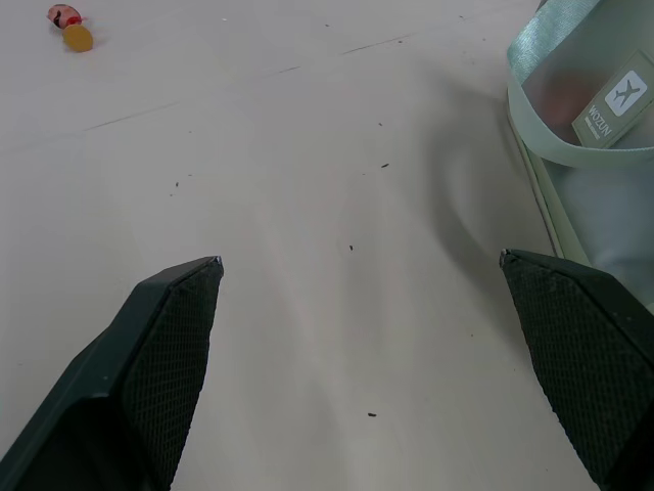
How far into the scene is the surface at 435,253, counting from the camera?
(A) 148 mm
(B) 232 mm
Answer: (B)
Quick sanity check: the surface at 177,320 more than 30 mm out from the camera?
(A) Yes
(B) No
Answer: (A)
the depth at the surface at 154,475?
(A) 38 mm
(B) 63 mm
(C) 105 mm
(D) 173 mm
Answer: (B)
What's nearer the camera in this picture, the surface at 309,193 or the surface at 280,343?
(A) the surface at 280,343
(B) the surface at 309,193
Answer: (A)
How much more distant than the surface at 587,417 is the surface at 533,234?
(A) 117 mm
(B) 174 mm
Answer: (B)
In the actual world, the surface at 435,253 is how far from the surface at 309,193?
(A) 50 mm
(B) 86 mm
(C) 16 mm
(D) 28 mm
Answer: (B)
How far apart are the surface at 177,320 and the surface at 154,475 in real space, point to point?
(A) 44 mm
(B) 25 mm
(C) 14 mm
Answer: (B)
